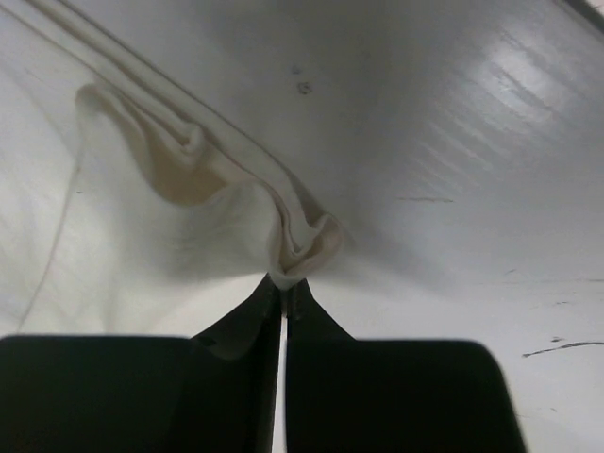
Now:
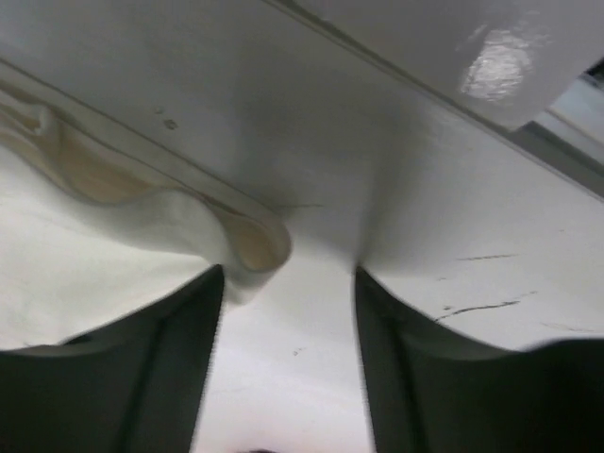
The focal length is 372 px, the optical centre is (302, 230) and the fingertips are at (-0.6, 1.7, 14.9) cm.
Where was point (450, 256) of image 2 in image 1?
[579, 275]
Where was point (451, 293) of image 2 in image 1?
[568, 321]
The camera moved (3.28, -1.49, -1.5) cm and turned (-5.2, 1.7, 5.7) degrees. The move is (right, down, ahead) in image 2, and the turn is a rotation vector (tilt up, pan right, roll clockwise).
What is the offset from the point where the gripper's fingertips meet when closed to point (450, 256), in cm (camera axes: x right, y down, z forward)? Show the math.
Match in image 1: (579, 275)
Lens distortion: small
Without the rotation = (579, 275) rotated by (5.2, -1.7, -5.7) degrees = (563, 214)
Disparity in x = 563 - 450 = 113 px
Pixels from centre = 563 - 302 = 261 px
Depth = (focal length * move right - pixels from centre * move ahead) / disparity = (372 * 3.28 - 261 * (-1.5)) / 113 = (1220.16 - (-391.5)) / 113 = 1611.66 / 113 = 14.3 cm
Right of the camera = (x - centre x) * depth / focal length = (450 - 302) * 14.3 / 372 = 5.7 cm
Down from the camera = (y - centre y) * depth / focal length = (256 - 230) * 14.3 / 372 = 1.0 cm
Offset = (right, down, depth) - fingertips = (5.7, 1.0, 14.3) - (-0.6, 1.7, 14.9) = (6.3, -0.7, -0.6) cm
Between the fingers? no
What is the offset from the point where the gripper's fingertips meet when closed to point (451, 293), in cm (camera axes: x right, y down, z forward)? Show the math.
Match in image 1: (568, 321)
Lens distortion: small
Without the rotation = (568, 321) rotated by (5.2, -1.7, -5.7) degrees = (554, 259)
Disparity in x = 554 - 451 = 103 px
Pixels from centre = 554 - 302 = 252 px
Depth = (focal length * move right - pixels from centre * move ahead) / disparity = (372 * 3.28 - 252 * (-1.5)) / 103 = (1220.16 - (-378)) / 103 = 1598.16 / 103 = 15.5 cm
Right of the camera = (x - centre x) * depth / focal length = (451 - 302) * 15.5 / 372 = 6.2 cm
Down from the camera = (y - centre y) * depth / focal length = (293 - 230) * 15.5 / 372 = 2.6 cm
Offset = (right, down, depth) - fingertips = (6.2, 2.6, 15.5) - (-0.6, 1.7, 14.9) = (6.8, 0.9, 0.6) cm
Between the fingers? no
